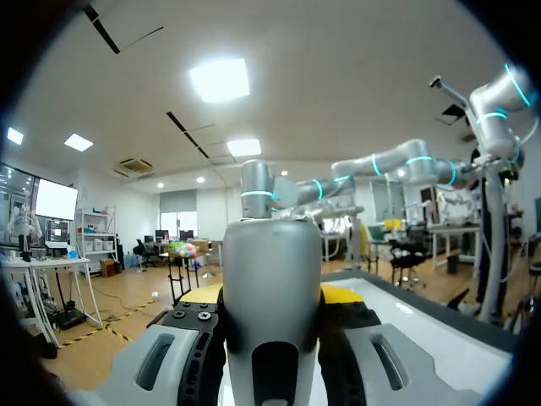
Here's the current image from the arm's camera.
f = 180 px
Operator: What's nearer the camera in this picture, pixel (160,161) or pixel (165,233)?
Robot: Should be pixel (160,161).
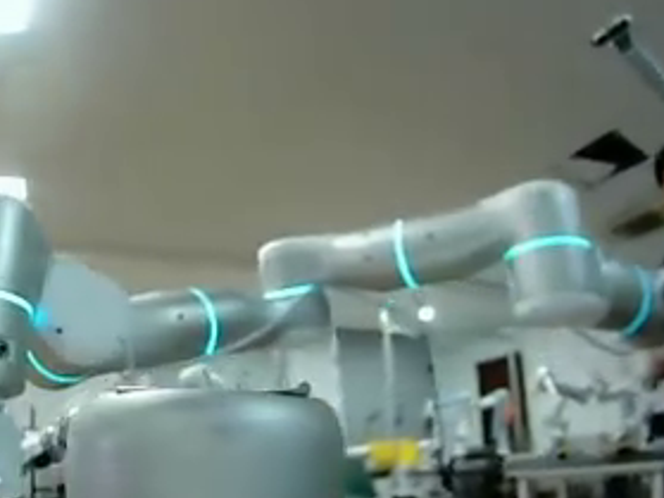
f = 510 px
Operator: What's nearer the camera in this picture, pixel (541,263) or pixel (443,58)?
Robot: Should be pixel (541,263).
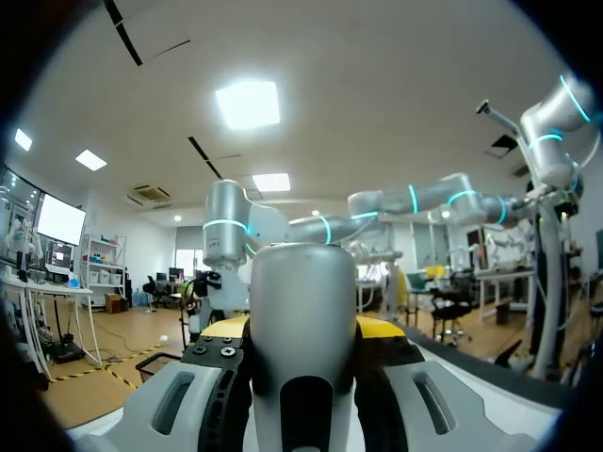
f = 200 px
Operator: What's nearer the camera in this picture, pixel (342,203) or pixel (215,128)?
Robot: Should be pixel (215,128).
